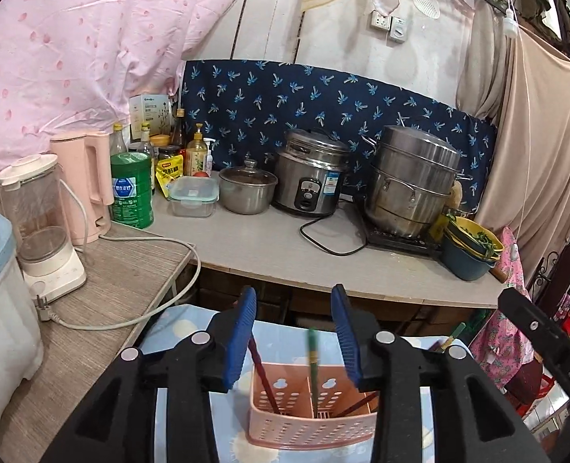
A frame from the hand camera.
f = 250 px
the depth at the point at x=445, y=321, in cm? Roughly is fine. I'd estimate 71 cm.
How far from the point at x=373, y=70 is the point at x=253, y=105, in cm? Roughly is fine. 55 cm
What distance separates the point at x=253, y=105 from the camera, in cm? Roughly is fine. Around 91 cm.
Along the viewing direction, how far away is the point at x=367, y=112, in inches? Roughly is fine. Maybe 34 in.
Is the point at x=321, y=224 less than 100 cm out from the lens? yes
